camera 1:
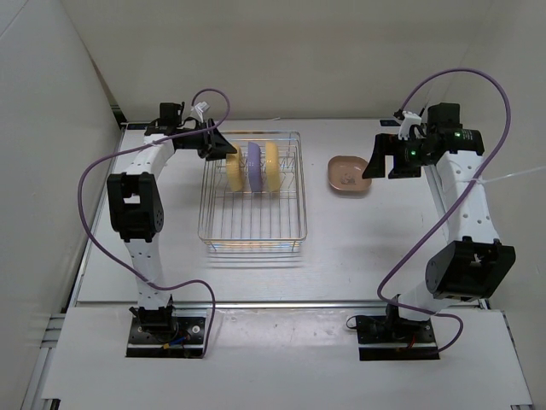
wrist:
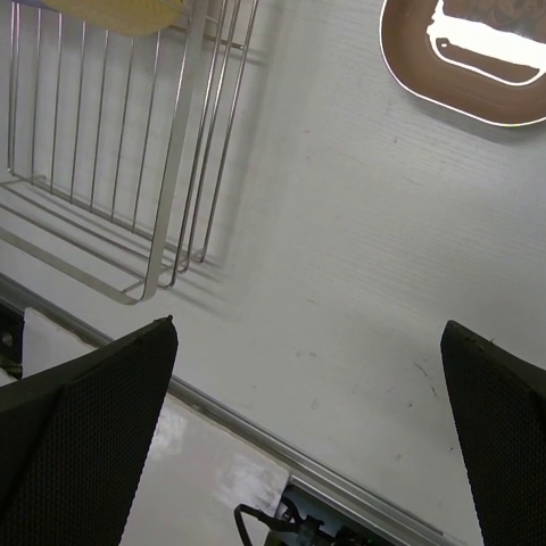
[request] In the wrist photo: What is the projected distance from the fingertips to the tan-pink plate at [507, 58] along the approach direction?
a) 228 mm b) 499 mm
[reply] a) 228 mm
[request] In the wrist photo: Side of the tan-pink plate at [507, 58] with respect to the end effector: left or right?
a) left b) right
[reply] b) right
